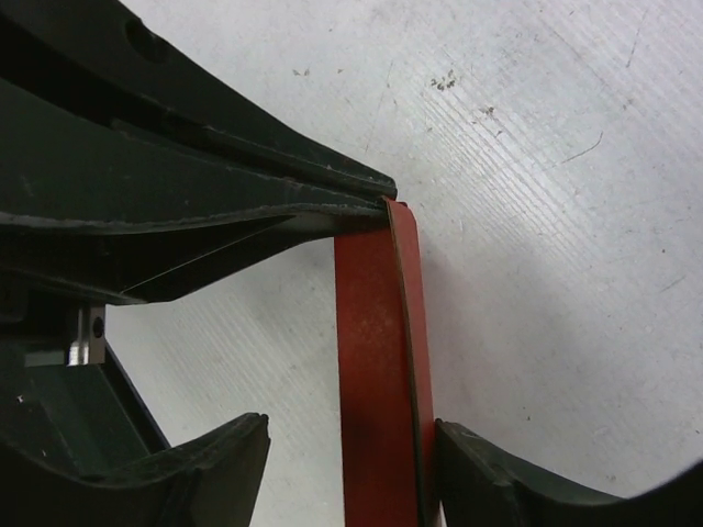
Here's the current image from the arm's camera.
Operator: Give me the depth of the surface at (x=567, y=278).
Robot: ~7.6 in.
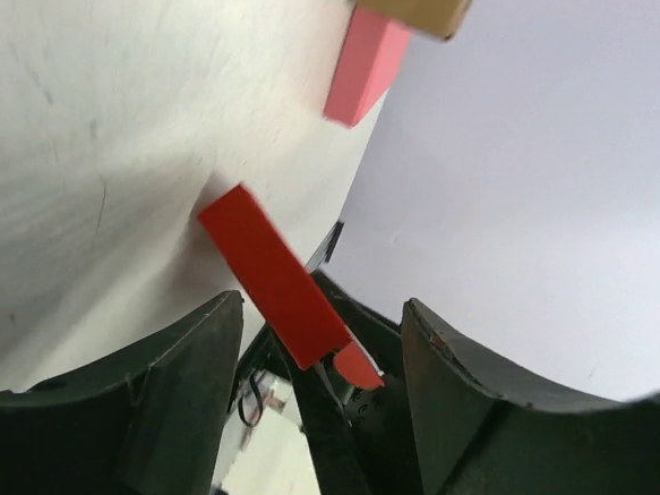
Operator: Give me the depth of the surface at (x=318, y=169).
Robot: ~16.2 in.
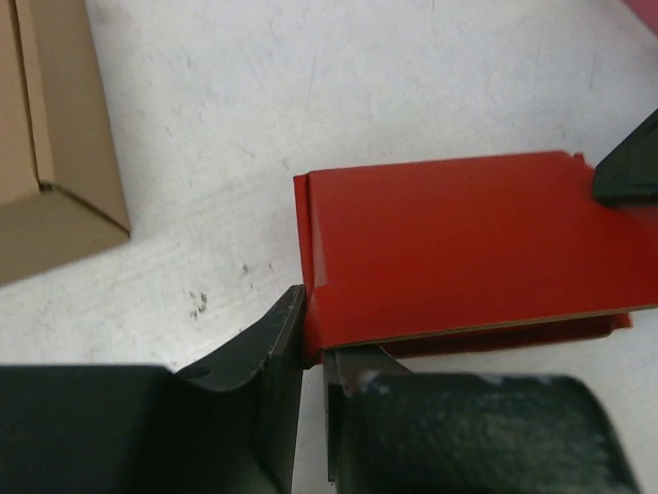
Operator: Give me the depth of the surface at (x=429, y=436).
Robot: ~1.2 in.
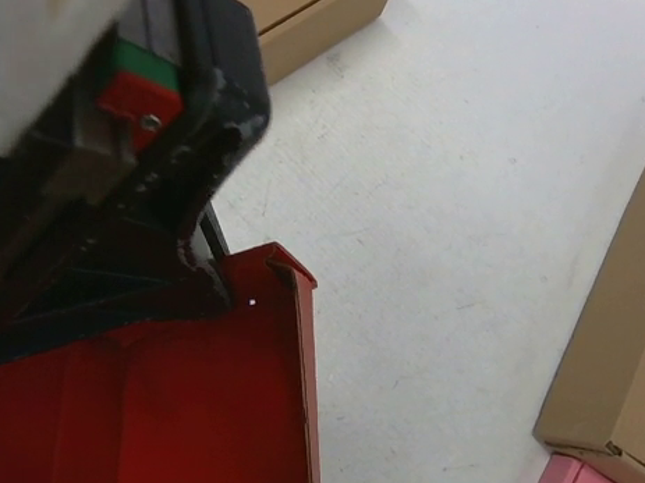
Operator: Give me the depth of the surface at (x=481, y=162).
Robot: ~14.4 in.
